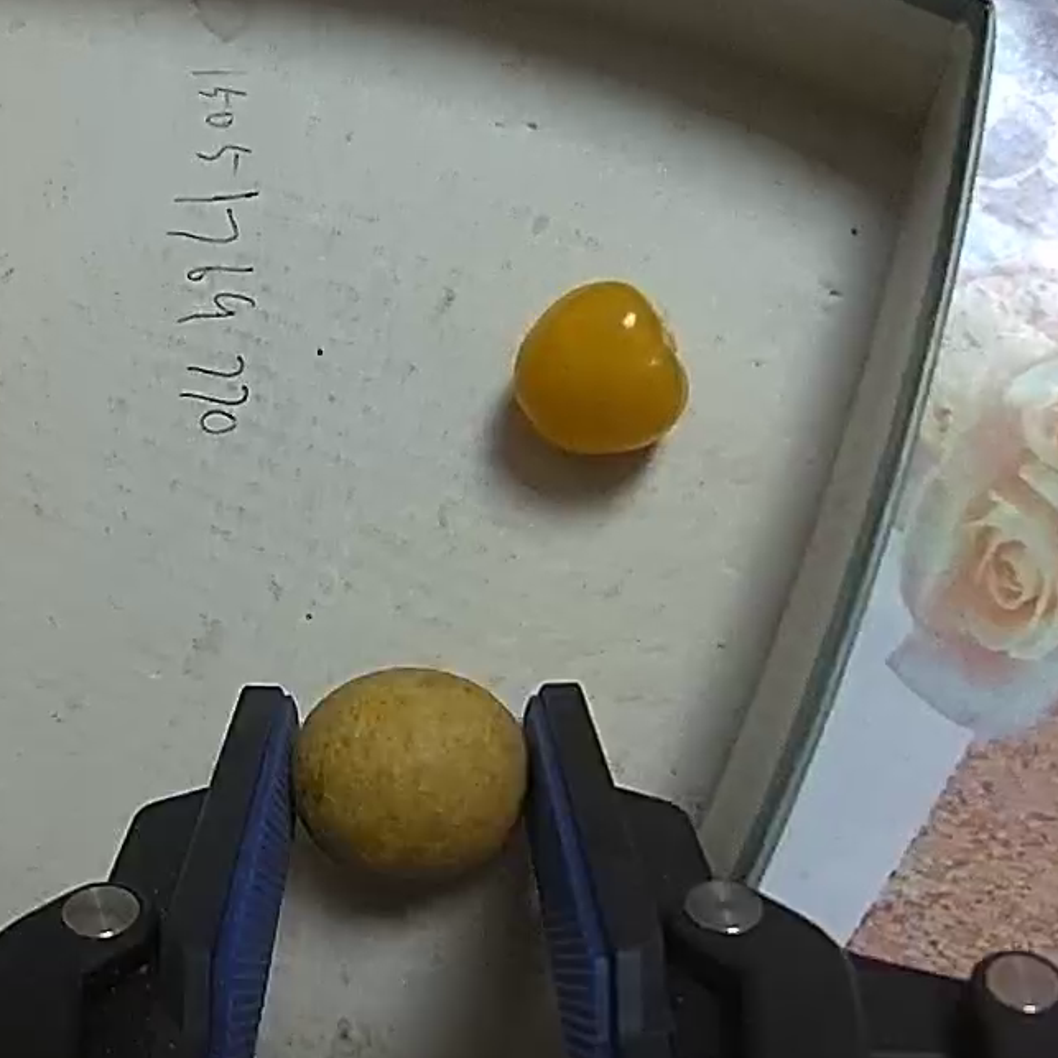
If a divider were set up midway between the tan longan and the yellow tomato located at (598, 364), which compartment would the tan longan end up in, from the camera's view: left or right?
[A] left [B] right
A
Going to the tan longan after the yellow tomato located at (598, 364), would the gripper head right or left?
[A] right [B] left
B
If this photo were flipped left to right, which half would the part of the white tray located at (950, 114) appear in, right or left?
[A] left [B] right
A
